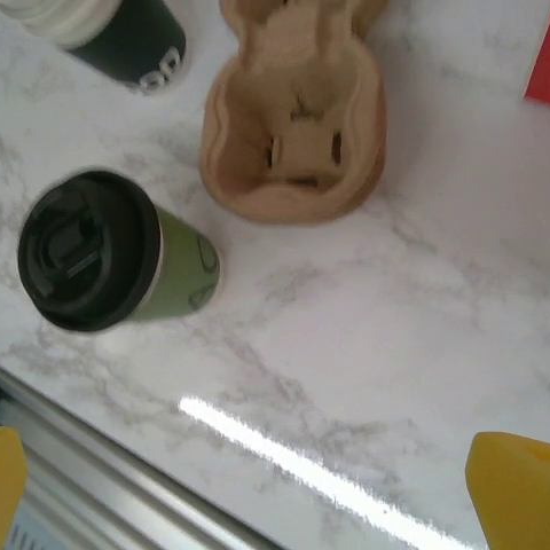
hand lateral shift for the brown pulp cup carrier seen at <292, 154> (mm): 29 to the right
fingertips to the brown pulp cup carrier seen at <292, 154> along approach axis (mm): 229
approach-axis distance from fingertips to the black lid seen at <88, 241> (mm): 136
